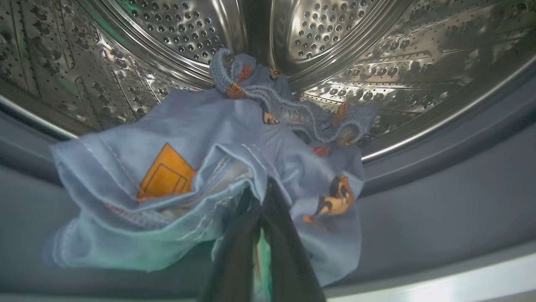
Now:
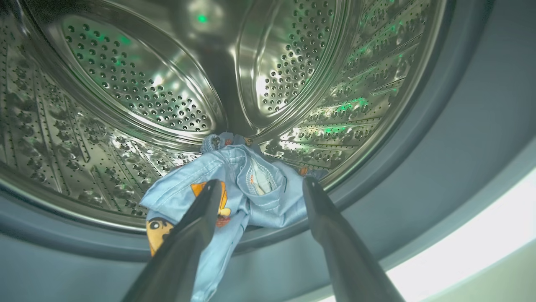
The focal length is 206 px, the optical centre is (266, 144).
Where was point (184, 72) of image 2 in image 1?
out of view
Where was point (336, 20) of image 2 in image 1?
out of view
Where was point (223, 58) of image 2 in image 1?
out of view
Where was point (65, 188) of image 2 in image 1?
[38, 94]
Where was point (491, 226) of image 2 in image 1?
out of view
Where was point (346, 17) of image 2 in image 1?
out of view
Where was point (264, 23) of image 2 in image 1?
out of view
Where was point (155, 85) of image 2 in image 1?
out of view
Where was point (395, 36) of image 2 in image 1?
out of view
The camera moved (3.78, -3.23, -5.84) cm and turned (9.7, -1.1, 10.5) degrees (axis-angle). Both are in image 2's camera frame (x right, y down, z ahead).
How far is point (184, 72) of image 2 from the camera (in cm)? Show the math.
In image 1: out of view, so can't triangulate
Depth ≈ 37.2 cm
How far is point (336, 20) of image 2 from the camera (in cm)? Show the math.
In image 1: out of view, so can't triangulate
Depth ≈ 37.0 cm
